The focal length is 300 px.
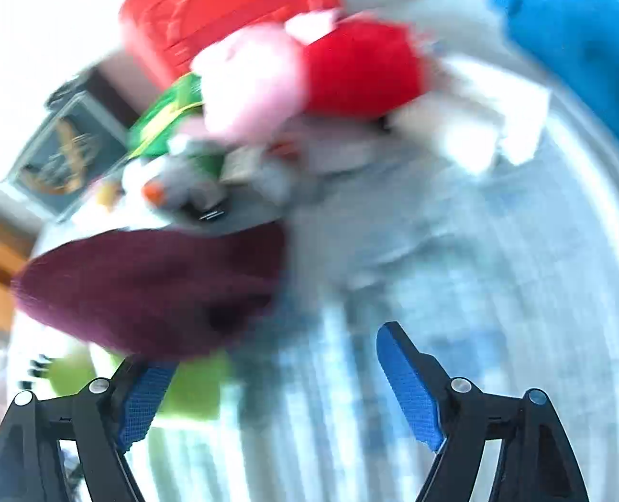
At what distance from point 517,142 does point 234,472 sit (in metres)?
0.357

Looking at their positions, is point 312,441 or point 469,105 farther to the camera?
point 469,105

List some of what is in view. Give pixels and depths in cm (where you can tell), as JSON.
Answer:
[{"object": "pink pig plush", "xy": [252, 85], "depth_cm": 20.2}, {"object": "hat", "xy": [152, 286]}]

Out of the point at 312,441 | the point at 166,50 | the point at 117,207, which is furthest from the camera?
the point at 117,207

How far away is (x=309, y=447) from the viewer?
0.589 ft

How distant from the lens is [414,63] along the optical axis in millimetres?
184

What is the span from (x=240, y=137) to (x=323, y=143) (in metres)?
0.073

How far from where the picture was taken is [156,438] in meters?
0.213

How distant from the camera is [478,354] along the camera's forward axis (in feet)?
0.562

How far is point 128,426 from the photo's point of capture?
5.9 centimetres

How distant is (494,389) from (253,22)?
17.41 inches

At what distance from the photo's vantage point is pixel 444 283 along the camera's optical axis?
0.201 m

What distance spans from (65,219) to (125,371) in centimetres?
59.6

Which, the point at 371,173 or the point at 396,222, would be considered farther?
the point at 371,173

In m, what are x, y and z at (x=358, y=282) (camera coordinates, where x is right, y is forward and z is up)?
(0.038, 0.225, -0.024)

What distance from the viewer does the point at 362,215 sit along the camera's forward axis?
248mm

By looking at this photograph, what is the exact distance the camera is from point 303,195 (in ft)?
0.914

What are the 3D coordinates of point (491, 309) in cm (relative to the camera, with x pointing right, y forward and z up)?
(13.2, 18.1, -4.2)
